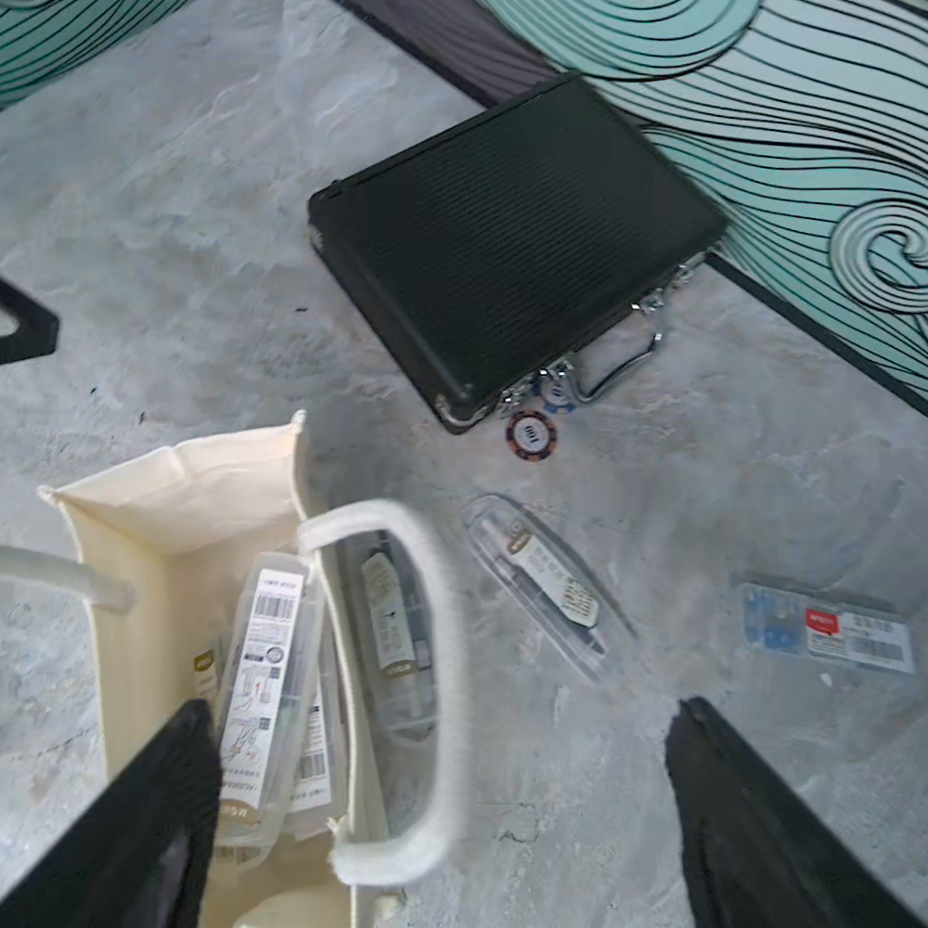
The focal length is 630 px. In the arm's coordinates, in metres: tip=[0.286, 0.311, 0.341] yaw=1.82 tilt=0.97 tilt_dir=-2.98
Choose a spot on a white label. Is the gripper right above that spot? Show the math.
White label: pixel (258, 685)
Spot straight below the gripper: (362, 746)
Gap right in the image ~ -0.054 m
Gap up in the image ~ 0.025 m
Image right, in the arm's axes = (cos(yaw), sin(yaw)) = (cos(1.82), sin(1.82)) = (-0.247, 0.969)
Image up, in the arm's axes = (-sin(yaw), cos(yaw)) = (-0.969, -0.247)
Move = gap right * image right + gap up * image up = -0.054 * (-0.247, 0.969) + 0.025 * (-0.969, -0.247) = (-0.011, -0.059) m
Target = tip + move = (0.286, 0.311) + (-0.011, -0.059) = (0.275, 0.252) m
Distance to move = sqrt((-0.011)**2 + (-0.059)**2) = 0.060 m
Lined up (within 0.02 m)? 0.060 >= 0.02, so no
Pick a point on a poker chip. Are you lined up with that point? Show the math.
Poker chip: pixel (530, 434)
Spot straight below the gripper: (362, 746)
Gap right in the image ~ 0.125 m
Gap up in the image ~ 0.204 m
Image right, in the arm's axes = (cos(yaw), sin(yaw)) = (cos(1.82), sin(1.82)) = (-0.247, 0.969)
Image up, in the arm's axes = (-sin(yaw), cos(yaw)) = (-0.969, -0.247)
Move = gap right * image right + gap up * image up = 0.125 * (-0.247, 0.969) + 0.204 * (-0.969, -0.247) = (-0.229, 0.071) m
Target = tip + move = (0.286, 0.311) + (-0.229, 0.071) = (0.057, 0.382) m
Distance to move = sqrt((-0.229)**2 + 0.071**2) = 0.240 m
Lined up (within 0.02 m)? 0.240 >= 0.02, so no
